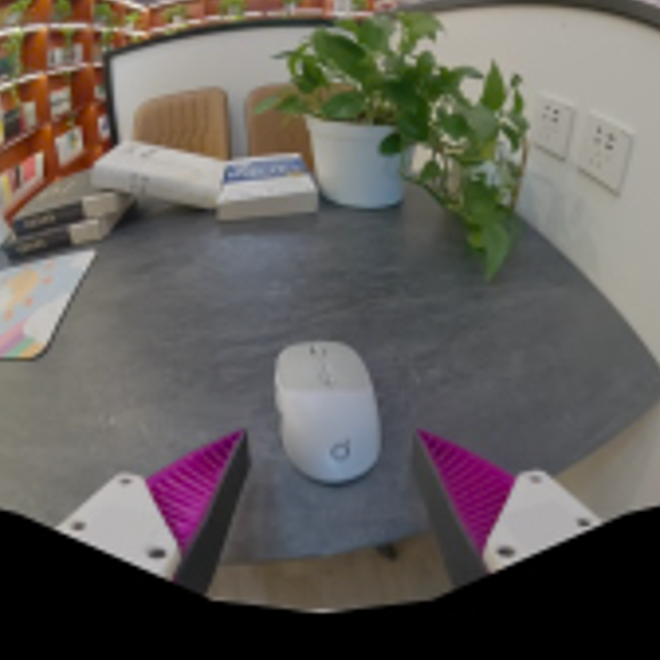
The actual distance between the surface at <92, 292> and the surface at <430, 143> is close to 17.3 inches.
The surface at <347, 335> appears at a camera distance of 11.5 inches.
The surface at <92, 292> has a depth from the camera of 12.8 inches.
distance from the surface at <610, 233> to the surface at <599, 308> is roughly 4.1 inches
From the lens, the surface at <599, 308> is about 12.8 inches away.
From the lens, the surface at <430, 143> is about 14.0 inches away.
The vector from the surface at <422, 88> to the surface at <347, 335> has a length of 11.5 inches.
